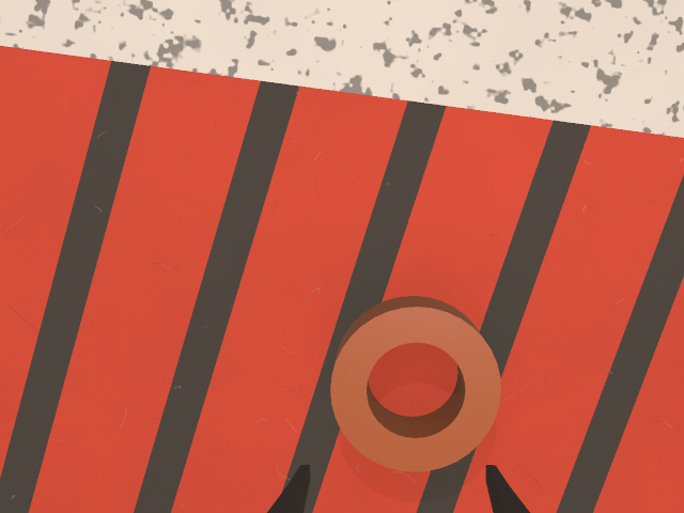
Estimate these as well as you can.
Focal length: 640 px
> I'm aiming for the roll of tape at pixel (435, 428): left or right from here?
right
> I'm aiming for the spot at pixel (51, 366): left or right from here?
left
> How much more must the gripper move forward for its fingers to be level with the roll of tape?
6.5 centimeters
> How far forward until the jaws are level with the spot at pixel (51, 366)?
7.7 centimeters
